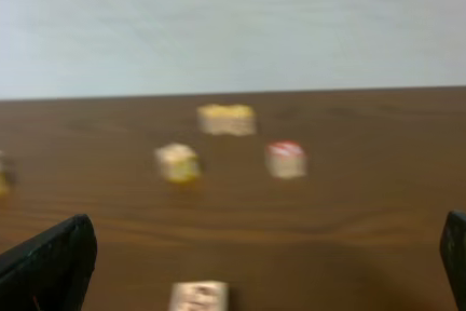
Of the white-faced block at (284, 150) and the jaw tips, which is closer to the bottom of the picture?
the jaw tips
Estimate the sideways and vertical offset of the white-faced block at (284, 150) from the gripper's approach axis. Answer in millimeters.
24 mm right; 129 mm down
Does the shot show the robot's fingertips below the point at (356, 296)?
no
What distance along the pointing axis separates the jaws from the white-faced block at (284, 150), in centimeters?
27.0 cm
